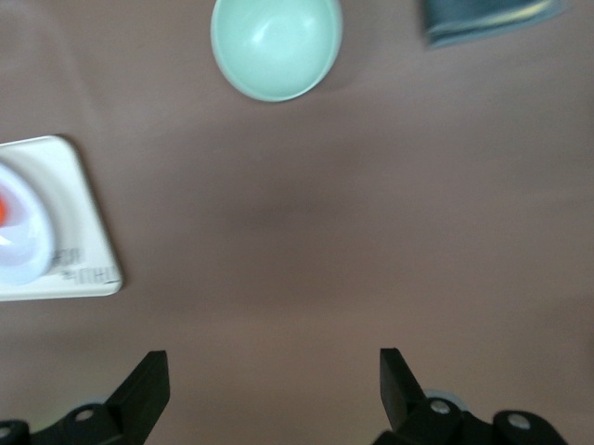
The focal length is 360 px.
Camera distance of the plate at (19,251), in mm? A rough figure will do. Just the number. 612
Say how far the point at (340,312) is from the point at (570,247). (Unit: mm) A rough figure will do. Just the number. 311
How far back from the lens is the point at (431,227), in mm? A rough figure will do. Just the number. 469
